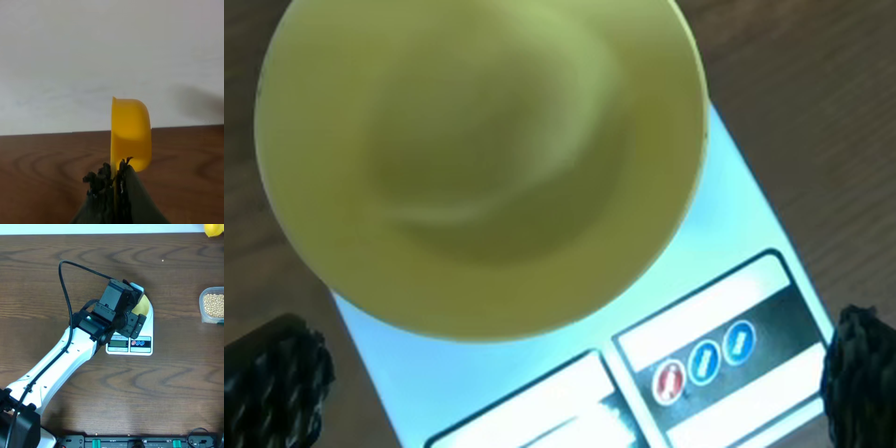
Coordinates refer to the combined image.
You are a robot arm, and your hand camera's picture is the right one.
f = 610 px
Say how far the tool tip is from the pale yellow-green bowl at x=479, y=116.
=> 11.8 centimetres
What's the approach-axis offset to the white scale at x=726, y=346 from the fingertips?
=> 9.0 centimetres
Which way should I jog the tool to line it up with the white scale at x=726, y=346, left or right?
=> right
